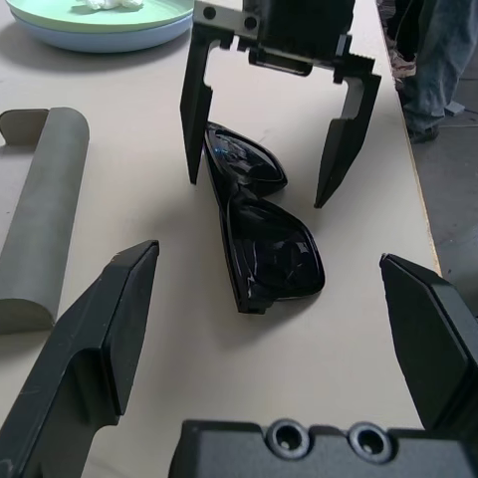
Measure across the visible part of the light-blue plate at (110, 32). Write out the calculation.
Actual span ≈ 14.9 cm
Endpoints: (29, 33), (183, 32)
Span in pixels = √((183 - 29)² + (33 - 32)²) = 154 px
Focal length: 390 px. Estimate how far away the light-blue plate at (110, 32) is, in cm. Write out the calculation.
Distance = focal length · actual span / span in pixels = 390 · 14.9 / 154 = 37.7 cm
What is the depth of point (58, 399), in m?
0.069
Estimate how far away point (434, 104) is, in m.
1.713
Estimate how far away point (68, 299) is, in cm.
19.6
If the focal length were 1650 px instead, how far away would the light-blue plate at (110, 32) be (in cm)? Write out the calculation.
Distance = focal length · actual span / span in pixels = 1650 · 14.9 / 154 = 159.6 cm
